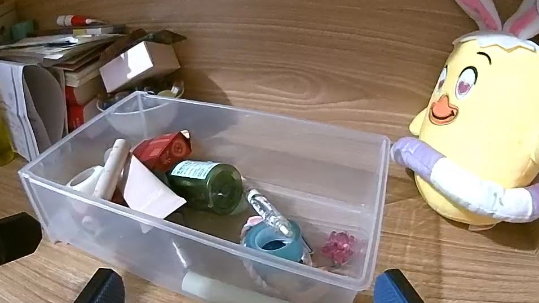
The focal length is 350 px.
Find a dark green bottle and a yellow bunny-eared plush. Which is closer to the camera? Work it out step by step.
Dark green bottle: at (211, 185), depth: about 26.4 cm
Yellow bunny-eared plush: at (493, 112), depth: about 21.2 cm
Depths: 21.2 < 26.4
Closer: yellow bunny-eared plush
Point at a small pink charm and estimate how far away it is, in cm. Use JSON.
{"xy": [339, 246], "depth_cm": 26.7}
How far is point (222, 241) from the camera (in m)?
0.183
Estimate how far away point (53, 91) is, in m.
0.355
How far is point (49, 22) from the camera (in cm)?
44.0
